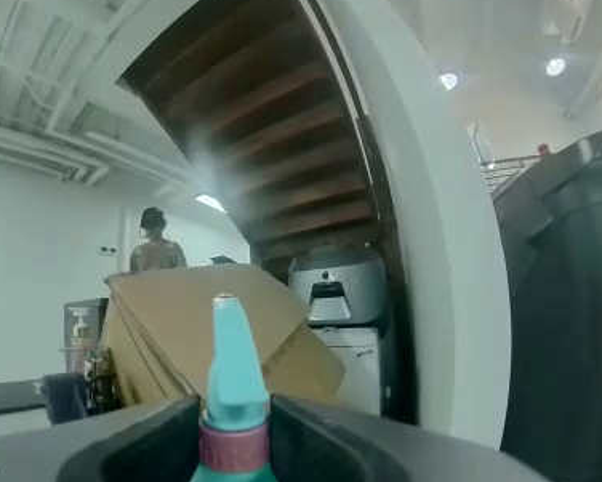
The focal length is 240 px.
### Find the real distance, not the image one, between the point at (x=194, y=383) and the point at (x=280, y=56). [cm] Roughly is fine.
About 168 cm apart.

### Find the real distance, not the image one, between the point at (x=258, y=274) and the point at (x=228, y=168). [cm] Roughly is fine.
About 144 cm apart.

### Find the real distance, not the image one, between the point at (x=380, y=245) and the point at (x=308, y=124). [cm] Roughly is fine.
About 116 cm apart.

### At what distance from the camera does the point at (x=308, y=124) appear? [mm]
Somewhere near 1583 mm.

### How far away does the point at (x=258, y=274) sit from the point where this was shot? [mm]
Close to 710 mm.

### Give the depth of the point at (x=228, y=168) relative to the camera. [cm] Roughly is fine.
Close to 189 cm.

